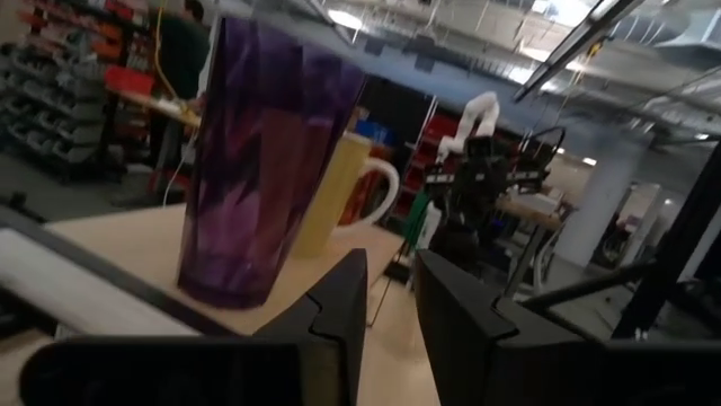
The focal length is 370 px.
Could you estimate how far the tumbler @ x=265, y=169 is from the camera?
Along the camera's viewing axis, the tumbler @ x=265, y=169 is 8.0 in out.

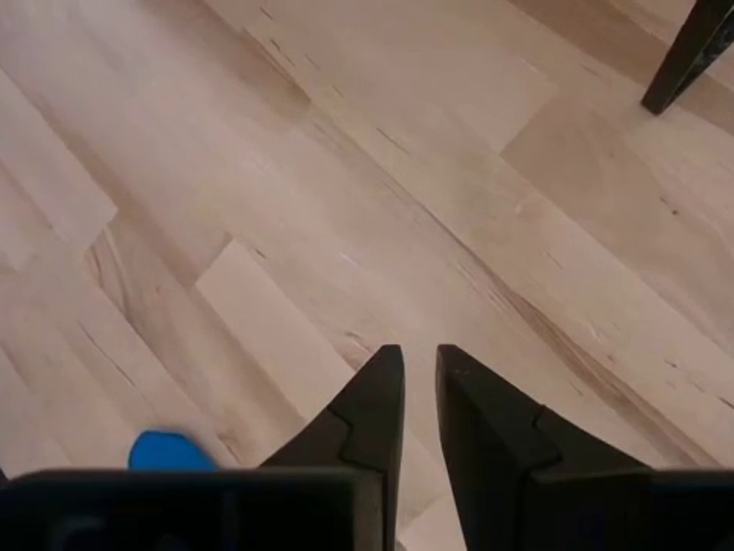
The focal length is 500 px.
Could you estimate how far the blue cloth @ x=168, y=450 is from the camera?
Along the camera's viewing axis, the blue cloth @ x=168, y=450 is 11.9 in out.

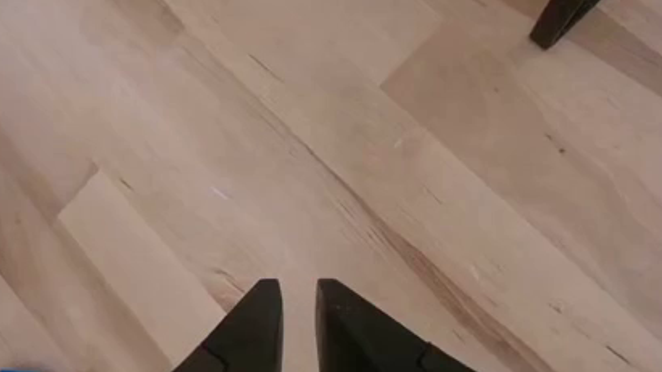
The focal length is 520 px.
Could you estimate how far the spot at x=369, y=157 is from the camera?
Along the camera's viewing axis, the spot at x=369, y=157 is 10.7 in out.

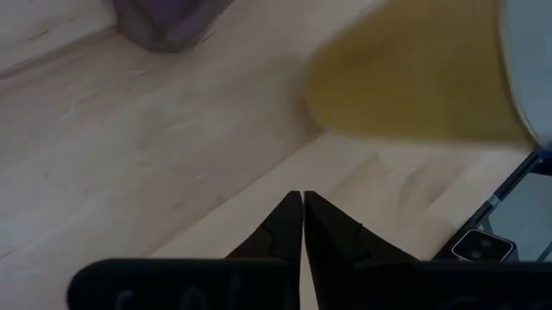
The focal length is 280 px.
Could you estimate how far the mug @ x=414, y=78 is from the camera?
Along the camera's viewing axis, the mug @ x=414, y=78 is 5.0 in out.

